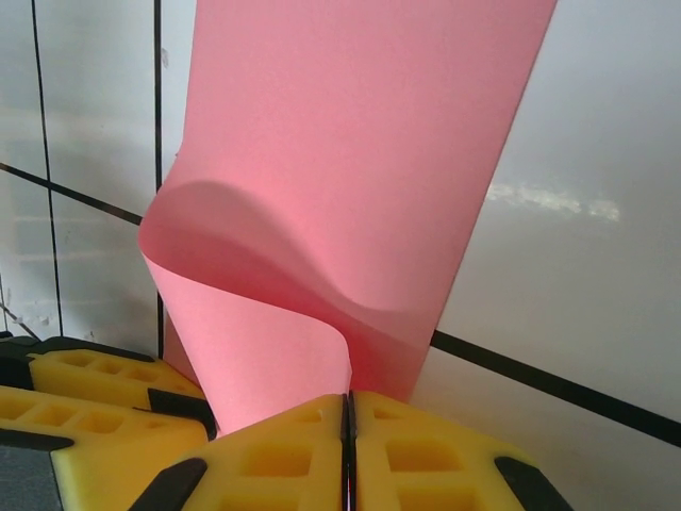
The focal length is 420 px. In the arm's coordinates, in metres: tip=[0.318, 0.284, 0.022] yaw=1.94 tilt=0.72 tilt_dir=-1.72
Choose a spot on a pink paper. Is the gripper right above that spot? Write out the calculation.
Pink paper: at (305, 229)
Spot straight below the gripper: (375, 397)
Offset right in the picture: about -0.018 m
Offset up in the picture: about 0.040 m
Picture right, in the arm's axes = (cos(yaw), sin(yaw)) = (cos(1.94), sin(1.94)) = (-0.361, 0.933)
Picture up, in the arm's axes = (-sin(yaw), cos(yaw)) = (-0.933, -0.361)
Move = offset right * picture right + offset up * picture up = -0.018 * (-0.361, 0.933) + 0.040 * (-0.933, -0.361) = (-0.031, -0.031) m
New position = tip + move = (0.318, 0.284) + (-0.031, -0.031) = (0.287, 0.253) m
Distance to move = sqrt((-0.031)^2 + (-0.031)^2) = 0.044 m
Lined up (within 0.02 m)? 0.044 >= 0.02, so no
